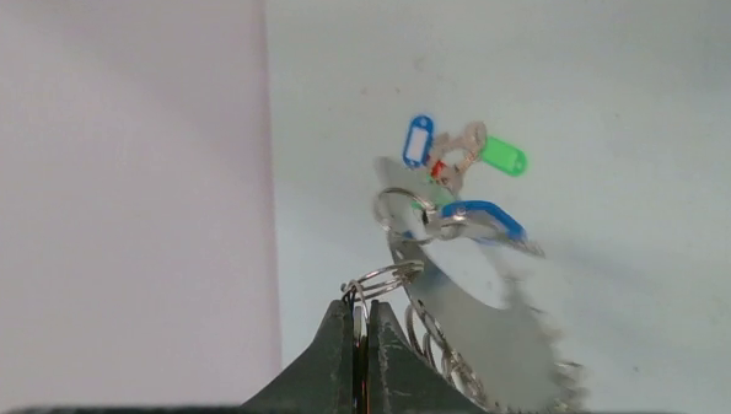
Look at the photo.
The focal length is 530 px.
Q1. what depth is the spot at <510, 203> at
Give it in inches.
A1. 17.2 inches

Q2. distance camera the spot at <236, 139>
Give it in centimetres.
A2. 69.7 centimetres

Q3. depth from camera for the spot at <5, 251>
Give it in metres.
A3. 0.554 metres

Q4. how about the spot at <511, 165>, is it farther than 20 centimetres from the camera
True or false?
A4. True

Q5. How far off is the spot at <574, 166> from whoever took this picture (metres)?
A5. 0.388 metres

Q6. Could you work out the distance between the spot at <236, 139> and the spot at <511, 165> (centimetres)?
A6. 39.9 centimetres

